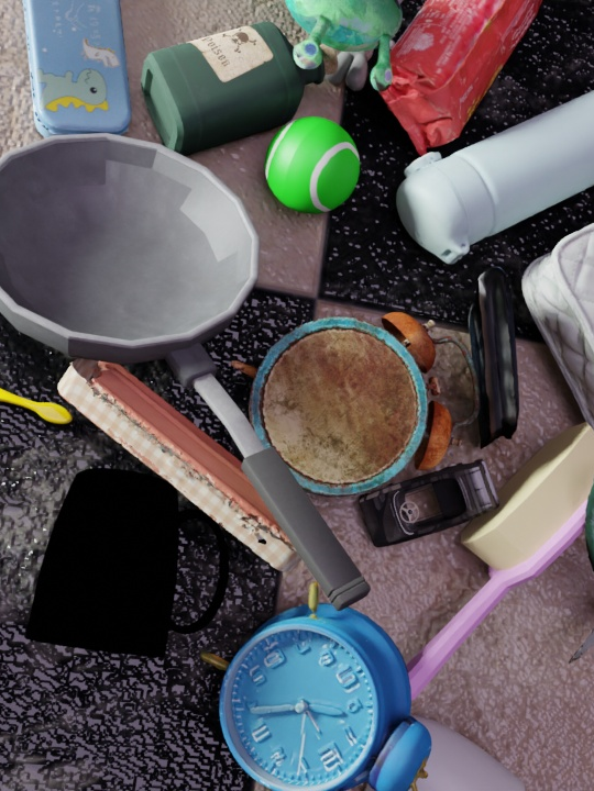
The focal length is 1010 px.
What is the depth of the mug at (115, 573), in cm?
61.0
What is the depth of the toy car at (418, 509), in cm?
68.5
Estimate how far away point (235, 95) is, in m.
0.660
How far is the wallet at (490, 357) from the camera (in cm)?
69.9
